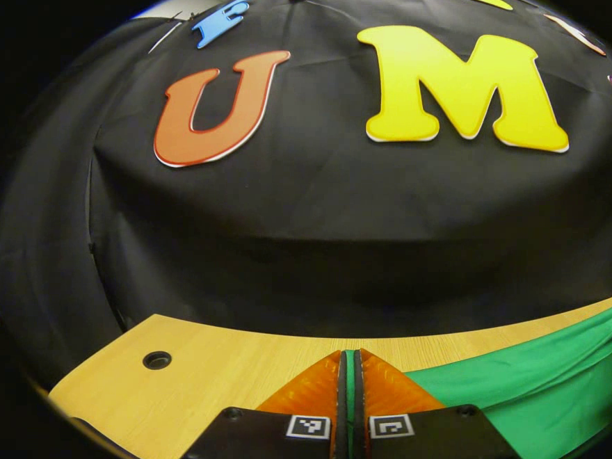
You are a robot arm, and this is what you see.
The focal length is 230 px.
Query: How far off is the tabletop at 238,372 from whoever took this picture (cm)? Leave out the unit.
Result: 21.2
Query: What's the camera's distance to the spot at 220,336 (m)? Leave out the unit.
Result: 0.283
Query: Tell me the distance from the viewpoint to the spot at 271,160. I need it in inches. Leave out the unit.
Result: 11.4
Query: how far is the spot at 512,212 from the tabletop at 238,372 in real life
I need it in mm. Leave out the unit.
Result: 464
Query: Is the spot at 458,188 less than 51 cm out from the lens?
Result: Yes
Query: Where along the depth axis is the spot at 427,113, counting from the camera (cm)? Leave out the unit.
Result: 25.1
